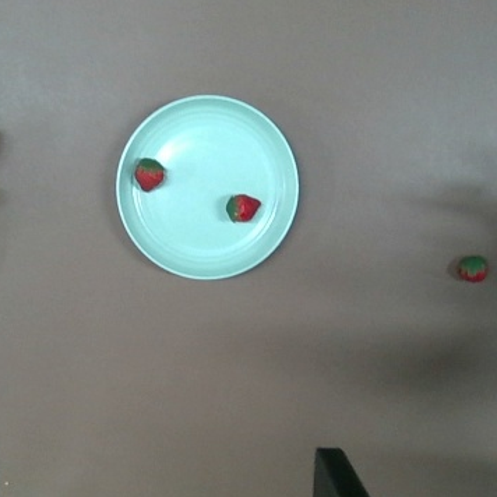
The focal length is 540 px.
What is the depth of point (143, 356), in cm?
65.5
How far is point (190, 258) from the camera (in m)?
0.622
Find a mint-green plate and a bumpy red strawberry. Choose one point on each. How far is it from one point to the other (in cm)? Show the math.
Mint-green plate: at (218, 148), depth ≈ 60.7 cm
Bumpy red strawberry: at (150, 171), depth ≈ 58.7 cm
Difference across the image ≈ 8.0 cm
Depth difference = 60.7 - 58.7 = 2.0 cm
Distance = √(difference across the image² + depth difference²) = √(8.0² + 2.0²) = 8.2 cm
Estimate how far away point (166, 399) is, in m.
0.665
